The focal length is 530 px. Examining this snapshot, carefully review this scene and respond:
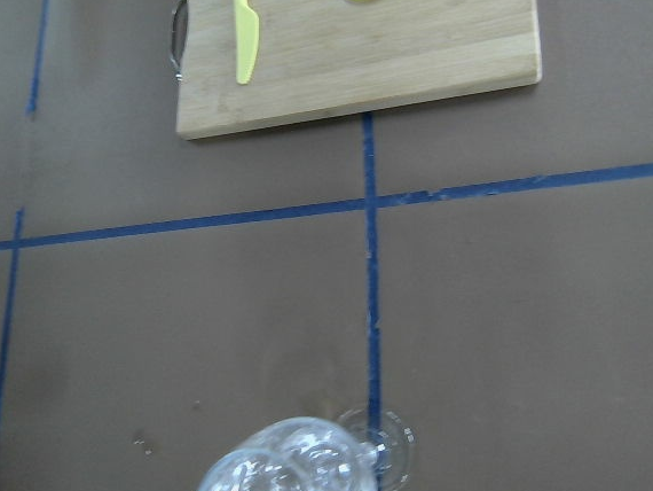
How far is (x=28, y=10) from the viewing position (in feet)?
2.148

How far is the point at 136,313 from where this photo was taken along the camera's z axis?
1.676 feet

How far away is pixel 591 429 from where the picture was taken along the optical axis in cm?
36.4

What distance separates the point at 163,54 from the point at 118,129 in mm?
92

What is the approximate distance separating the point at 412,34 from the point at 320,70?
0.281 ft

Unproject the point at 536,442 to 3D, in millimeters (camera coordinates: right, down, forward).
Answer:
(149, 139, 374)

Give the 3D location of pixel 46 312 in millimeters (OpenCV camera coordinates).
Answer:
(-290, 70, 550)

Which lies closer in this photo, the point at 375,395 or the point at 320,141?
the point at 375,395

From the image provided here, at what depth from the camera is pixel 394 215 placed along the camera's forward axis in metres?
0.443

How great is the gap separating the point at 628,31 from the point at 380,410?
0.350 meters

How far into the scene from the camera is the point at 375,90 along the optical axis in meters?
0.454

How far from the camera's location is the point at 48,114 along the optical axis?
606 mm

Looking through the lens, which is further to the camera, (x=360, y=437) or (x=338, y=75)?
(x=338, y=75)

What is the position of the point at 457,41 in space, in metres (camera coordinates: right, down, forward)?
(0.108, -0.167, 0.437)

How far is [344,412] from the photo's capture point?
42.4 centimetres

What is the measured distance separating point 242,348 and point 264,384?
3.8 centimetres

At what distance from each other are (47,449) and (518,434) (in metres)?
0.437

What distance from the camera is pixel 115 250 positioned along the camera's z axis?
1.756ft

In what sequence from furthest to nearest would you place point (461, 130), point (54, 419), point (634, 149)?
point (54, 419), point (461, 130), point (634, 149)

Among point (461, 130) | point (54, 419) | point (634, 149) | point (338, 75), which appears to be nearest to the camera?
point (634, 149)

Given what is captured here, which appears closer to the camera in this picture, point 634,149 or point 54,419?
point 634,149

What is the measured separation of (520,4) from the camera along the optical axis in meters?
0.425

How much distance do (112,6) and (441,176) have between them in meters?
0.435
